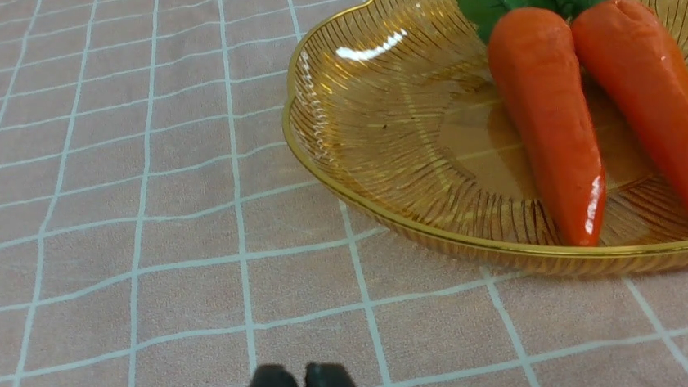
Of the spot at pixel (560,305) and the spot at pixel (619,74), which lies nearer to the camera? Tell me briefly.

Going with the spot at pixel (560,305).

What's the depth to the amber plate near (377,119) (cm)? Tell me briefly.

38.1 cm, roughly.

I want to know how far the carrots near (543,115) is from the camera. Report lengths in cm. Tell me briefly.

32.3 cm.

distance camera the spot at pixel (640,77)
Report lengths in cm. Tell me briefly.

Looks like 32.7 cm.

